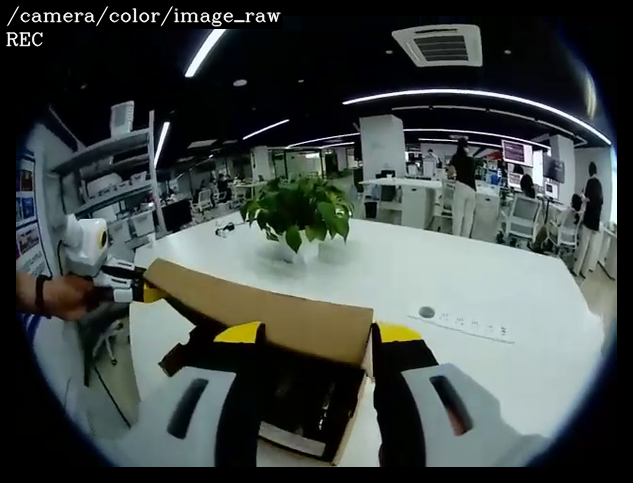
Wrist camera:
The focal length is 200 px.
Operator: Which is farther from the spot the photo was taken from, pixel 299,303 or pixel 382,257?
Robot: pixel 382,257
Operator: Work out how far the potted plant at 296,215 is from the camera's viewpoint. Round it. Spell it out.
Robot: twenty-three inches
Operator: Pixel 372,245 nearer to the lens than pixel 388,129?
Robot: yes
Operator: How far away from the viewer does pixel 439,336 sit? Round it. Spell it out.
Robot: twelve inches
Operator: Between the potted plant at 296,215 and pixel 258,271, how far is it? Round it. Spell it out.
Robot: ten inches
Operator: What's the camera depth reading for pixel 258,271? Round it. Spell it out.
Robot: twenty-six inches
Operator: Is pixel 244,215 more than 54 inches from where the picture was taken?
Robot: no
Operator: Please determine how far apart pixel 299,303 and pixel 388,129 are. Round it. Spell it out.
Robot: two hundred twenty inches
